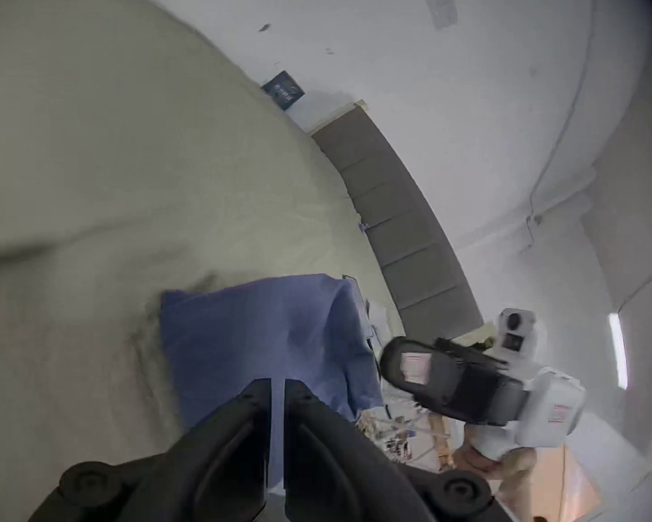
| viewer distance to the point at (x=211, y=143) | 13.7 inches |
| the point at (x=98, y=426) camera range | 3.5 inches |
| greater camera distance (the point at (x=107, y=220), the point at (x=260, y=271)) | The point at (x=260, y=271) |
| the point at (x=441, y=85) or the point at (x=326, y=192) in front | The point at (x=326, y=192) |
